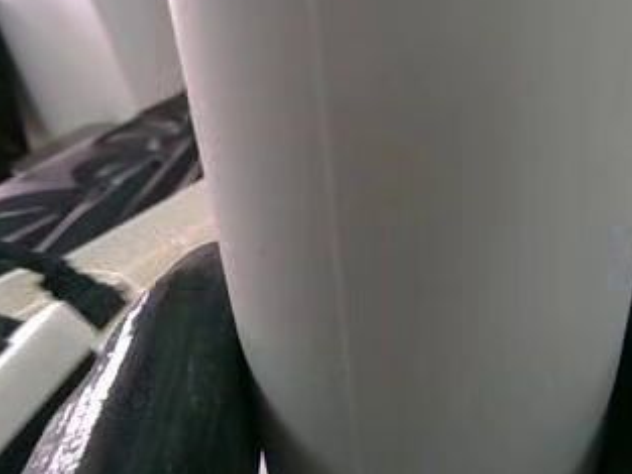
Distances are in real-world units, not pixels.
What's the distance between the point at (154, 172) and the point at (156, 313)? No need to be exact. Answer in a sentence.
The straight-line distance between the point at (154, 172) and the point at (156, 313) is 61 cm.
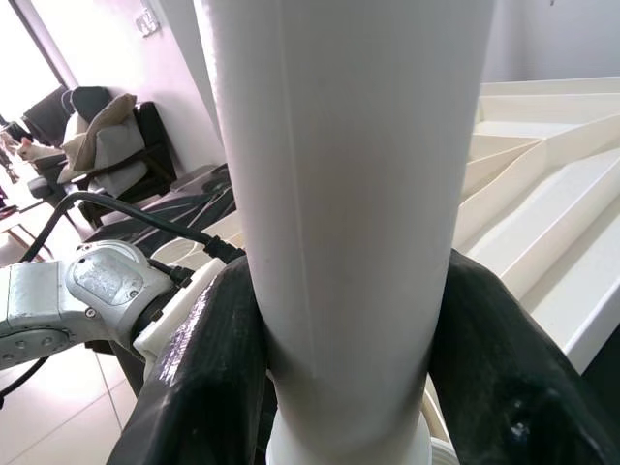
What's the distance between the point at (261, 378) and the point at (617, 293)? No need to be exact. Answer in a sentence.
The straight-line distance between the point at (261, 378) and the point at (617, 293) is 24 cm.
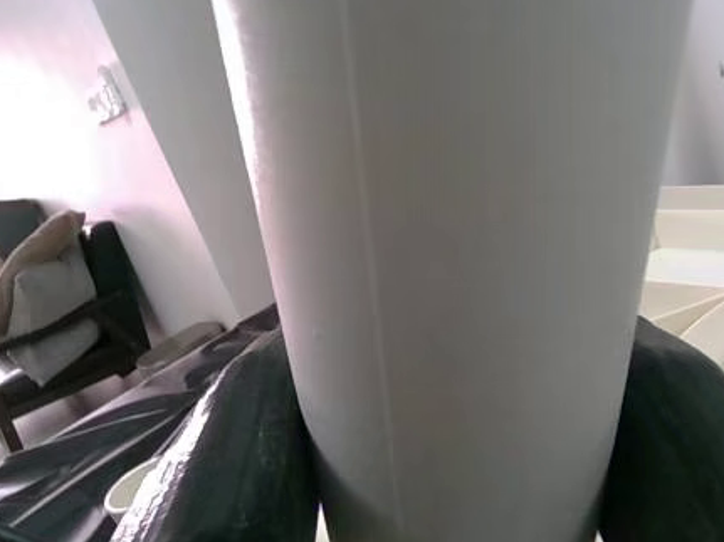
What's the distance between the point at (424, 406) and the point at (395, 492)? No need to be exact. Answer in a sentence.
The straight-line distance between the point at (424, 406) and the point at (395, 492) is 1 cm.
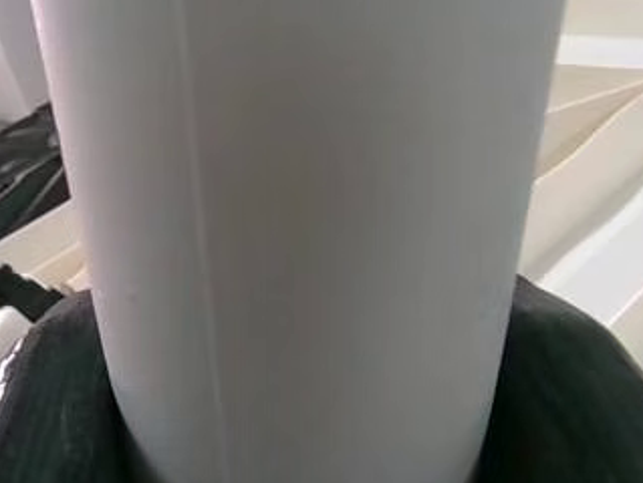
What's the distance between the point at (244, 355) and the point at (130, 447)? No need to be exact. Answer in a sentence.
The straight-line distance between the point at (244, 355) and the point at (130, 447) is 2 cm.
